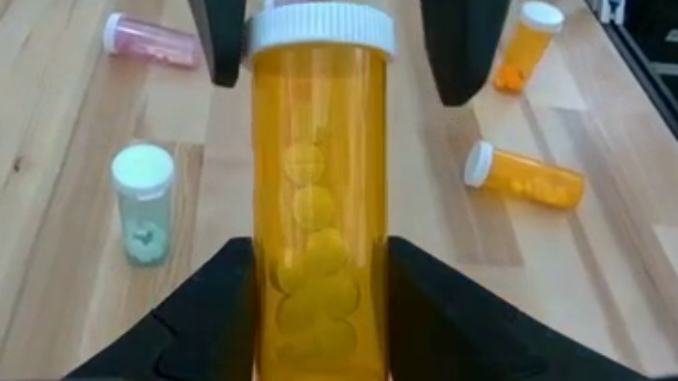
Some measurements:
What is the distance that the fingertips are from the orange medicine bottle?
2.2 centimeters
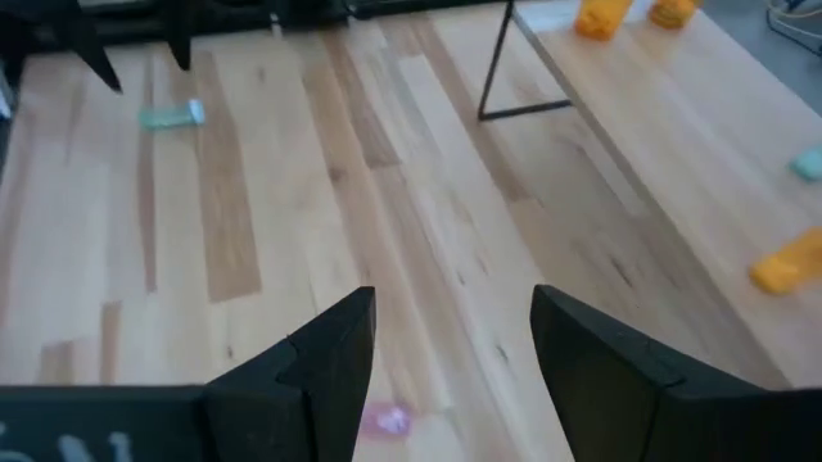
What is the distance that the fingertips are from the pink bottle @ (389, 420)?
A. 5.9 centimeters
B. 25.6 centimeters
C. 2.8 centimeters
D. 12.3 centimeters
B
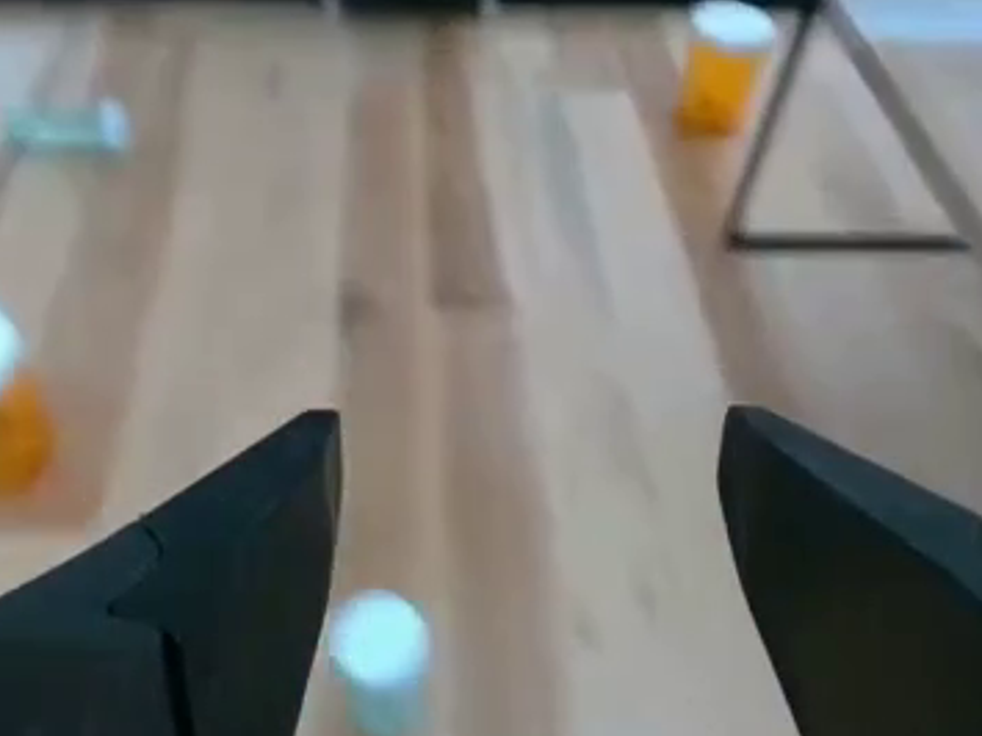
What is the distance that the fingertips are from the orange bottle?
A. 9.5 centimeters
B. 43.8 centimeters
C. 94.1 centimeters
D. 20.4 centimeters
B
